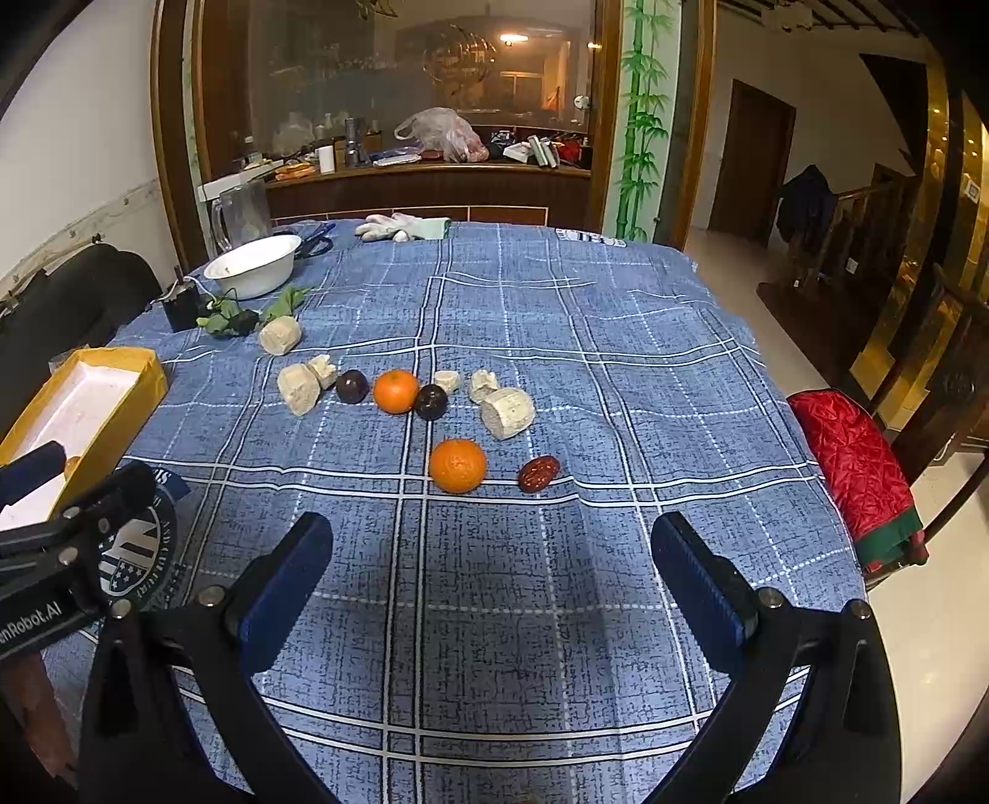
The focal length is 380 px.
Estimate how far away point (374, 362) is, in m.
0.326
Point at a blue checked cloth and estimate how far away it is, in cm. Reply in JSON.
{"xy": [496, 643], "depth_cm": 16.6}
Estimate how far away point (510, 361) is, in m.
0.336
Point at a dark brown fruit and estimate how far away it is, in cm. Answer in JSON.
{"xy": [431, 400], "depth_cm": 27.5}
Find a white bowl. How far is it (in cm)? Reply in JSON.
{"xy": [269, 272], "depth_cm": 41.5}
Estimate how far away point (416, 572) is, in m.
0.195
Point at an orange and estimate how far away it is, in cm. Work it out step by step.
Location: (458, 464)
Endpoints: (428, 466), (486, 466)
Span in pixels = 486 - 428 = 58 px
Real span ~ 3.5 cm
Distance from the camera = focal length * real span / span in pixels = 380 * 3.5 / 58 = 22.9 cm
